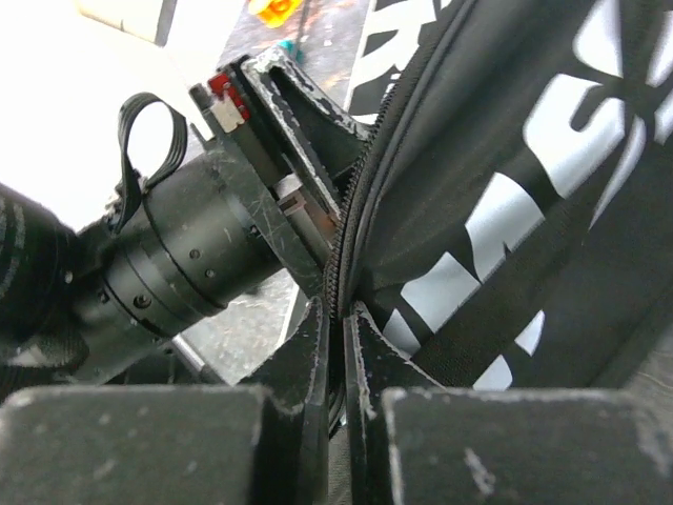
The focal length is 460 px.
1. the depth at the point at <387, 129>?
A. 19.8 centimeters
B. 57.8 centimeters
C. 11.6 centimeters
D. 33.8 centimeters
C. 11.6 centimeters
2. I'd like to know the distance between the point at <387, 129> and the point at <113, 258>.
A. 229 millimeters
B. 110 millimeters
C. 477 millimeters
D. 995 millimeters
B. 110 millimeters
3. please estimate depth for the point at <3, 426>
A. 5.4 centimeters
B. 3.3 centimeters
B. 3.3 centimeters
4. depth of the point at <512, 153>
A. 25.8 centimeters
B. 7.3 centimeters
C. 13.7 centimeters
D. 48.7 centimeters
C. 13.7 centimeters
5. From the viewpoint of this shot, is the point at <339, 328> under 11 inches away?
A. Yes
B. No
A. Yes
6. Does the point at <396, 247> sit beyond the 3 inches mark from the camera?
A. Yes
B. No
A. Yes
